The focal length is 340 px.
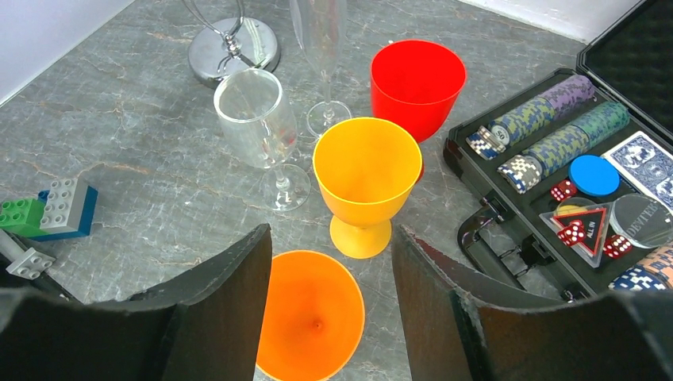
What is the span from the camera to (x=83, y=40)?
592mm

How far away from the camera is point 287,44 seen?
563 millimetres

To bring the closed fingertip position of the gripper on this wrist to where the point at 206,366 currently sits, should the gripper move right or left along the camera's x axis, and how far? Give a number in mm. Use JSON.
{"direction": "left", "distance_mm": 26}

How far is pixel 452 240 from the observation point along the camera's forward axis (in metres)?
0.407

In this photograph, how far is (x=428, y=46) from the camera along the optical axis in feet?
1.067

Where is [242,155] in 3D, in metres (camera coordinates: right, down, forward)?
(-0.088, -0.034, 0.325)

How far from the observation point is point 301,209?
433mm

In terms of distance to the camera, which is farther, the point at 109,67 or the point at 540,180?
the point at 109,67

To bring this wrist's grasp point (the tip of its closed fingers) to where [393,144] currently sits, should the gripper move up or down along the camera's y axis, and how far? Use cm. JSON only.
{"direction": "up", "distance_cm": 5.8}

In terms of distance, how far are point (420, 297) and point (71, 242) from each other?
0.484m

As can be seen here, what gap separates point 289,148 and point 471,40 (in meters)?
0.398

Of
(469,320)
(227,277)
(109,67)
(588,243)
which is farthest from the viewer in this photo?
(109,67)

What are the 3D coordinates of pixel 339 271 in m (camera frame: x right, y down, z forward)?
(0.003, 0.057, 0.245)

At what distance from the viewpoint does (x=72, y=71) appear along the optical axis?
1.835ft

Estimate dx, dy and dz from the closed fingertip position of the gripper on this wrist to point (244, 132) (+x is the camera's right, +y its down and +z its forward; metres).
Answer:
(-0.074, -0.066, 0.137)

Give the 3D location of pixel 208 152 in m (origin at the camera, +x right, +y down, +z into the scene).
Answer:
(-0.176, -0.054, 0.477)

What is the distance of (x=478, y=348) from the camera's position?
0.199 feet

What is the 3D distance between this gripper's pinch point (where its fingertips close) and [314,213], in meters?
0.282

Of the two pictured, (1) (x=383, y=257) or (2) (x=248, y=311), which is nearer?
(2) (x=248, y=311)

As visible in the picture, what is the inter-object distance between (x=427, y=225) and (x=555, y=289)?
0.492 ft

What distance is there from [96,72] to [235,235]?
38.7cm

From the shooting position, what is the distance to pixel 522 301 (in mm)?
68

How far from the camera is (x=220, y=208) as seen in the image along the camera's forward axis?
43.9 cm

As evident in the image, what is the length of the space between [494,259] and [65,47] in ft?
2.477

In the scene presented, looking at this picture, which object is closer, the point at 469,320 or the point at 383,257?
the point at 469,320

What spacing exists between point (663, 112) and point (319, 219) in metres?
0.428

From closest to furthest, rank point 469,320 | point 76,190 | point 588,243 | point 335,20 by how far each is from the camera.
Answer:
point 469,320
point 335,20
point 588,243
point 76,190
